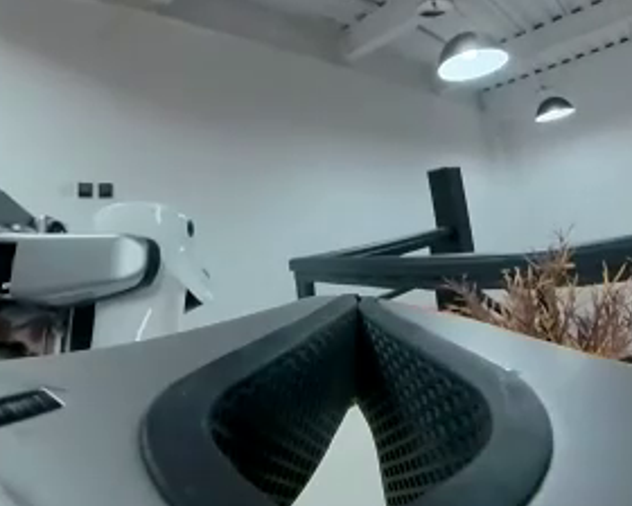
the surface at (220, 242) z-depth (m) = 3.44
the surface at (299, 30) depth value (m) = 3.55
relative depth the surface at (504, 177) wrt the surface at (188, 166) (m) = 3.33
lens-to-surface at (615, 265) distance (m) = 0.70
the surface at (224, 123) z distance from camera (m) = 3.28
sensor-to-surface at (475, 179) distance (m) = 5.85
